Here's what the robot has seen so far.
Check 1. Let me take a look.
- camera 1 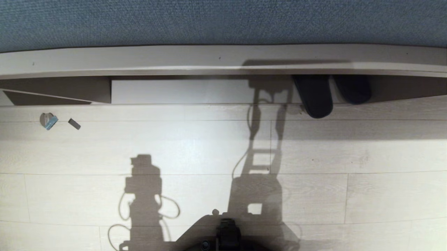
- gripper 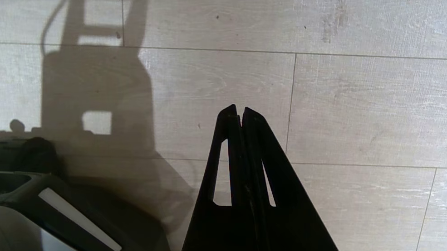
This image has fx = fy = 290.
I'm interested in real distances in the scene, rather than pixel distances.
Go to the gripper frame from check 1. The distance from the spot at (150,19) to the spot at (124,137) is 21 cm.
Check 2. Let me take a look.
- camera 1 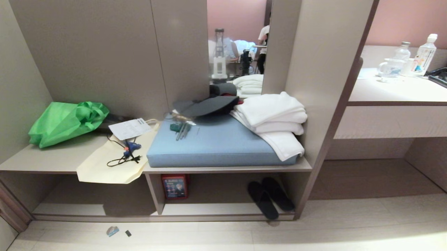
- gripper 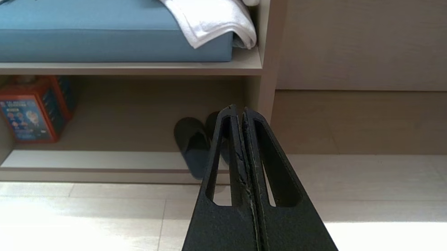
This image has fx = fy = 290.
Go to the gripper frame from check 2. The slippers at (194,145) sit 94 cm from the camera.
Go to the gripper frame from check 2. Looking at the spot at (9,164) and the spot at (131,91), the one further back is the spot at (131,91).
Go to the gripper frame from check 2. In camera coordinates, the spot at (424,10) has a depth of 110 cm.
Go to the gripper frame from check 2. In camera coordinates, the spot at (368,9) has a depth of 110 cm.
